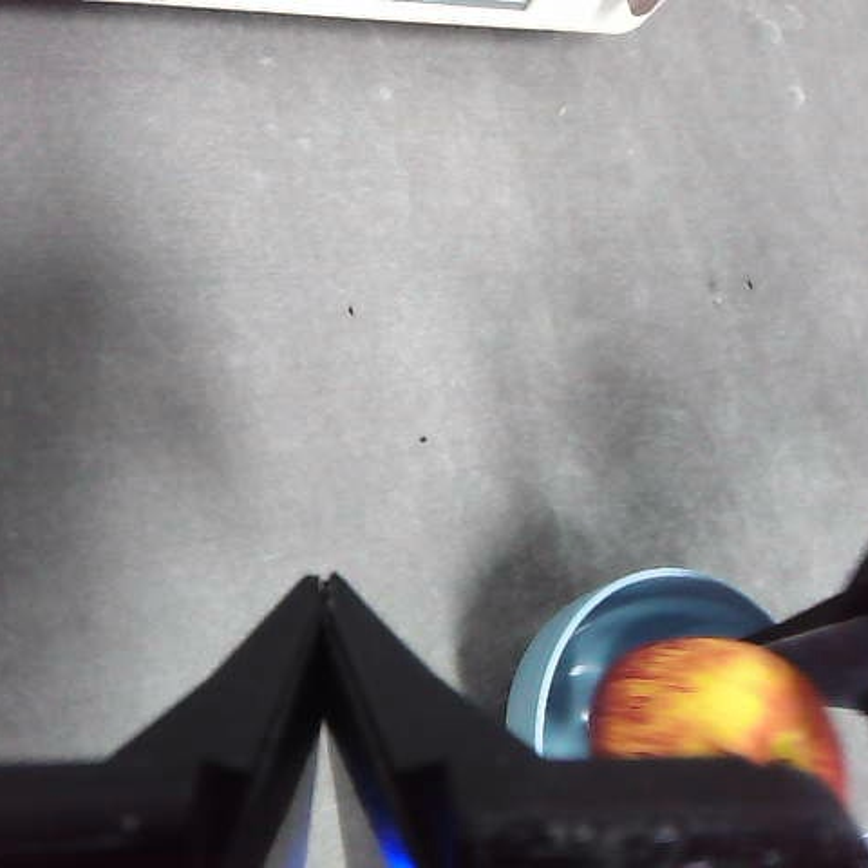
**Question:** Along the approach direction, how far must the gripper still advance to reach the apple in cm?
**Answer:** 9

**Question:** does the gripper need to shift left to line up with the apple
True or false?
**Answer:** false

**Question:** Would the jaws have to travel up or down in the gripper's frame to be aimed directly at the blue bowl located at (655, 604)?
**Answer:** down

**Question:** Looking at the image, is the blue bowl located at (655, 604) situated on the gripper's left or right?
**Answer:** right

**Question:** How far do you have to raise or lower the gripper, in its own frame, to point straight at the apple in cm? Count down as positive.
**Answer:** 8

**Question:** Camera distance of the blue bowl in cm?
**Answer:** 31

